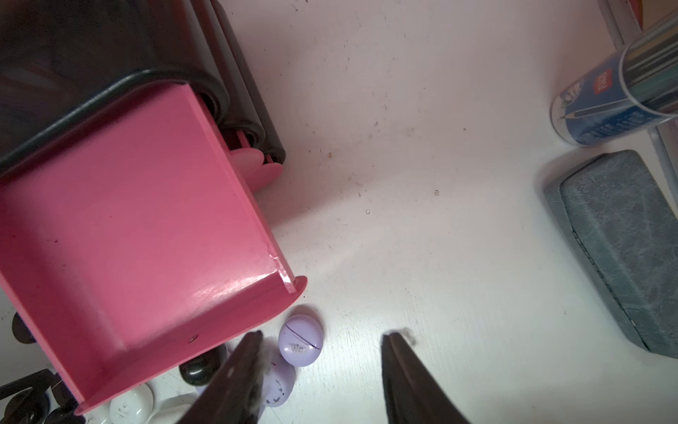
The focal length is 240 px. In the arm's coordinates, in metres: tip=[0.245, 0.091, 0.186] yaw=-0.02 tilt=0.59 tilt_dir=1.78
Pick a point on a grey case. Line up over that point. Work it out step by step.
Grey case: pixel (606, 224)
Where the gripper would land: (352, 277)
Gap right in the picture: about 0.234 m
Gap up in the picture: about 0.057 m
Picture right, in the arm's axes = (cos(yaw), sin(yaw)) = (cos(-0.02), sin(-0.02)) = (1.000, -0.020)
Picture up, in the arm's axes = (-sin(yaw), cos(yaw)) = (0.020, 1.000)
Move = gap right * picture right + gap up * picture up = 0.234 * (1.000, -0.020) + 0.057 * (0.020, 1.000) = (0.235, 0.052) m
Target = tip + move = (0.245, 0.091) + (0.235, 0.052) = (0.480, 0.143) m
Length of the move = sqrt(0.235^2 + 0.052^2) = 0.241 m
Already lined up (within 0.02 m)? 0.241 >= 0.02, so no
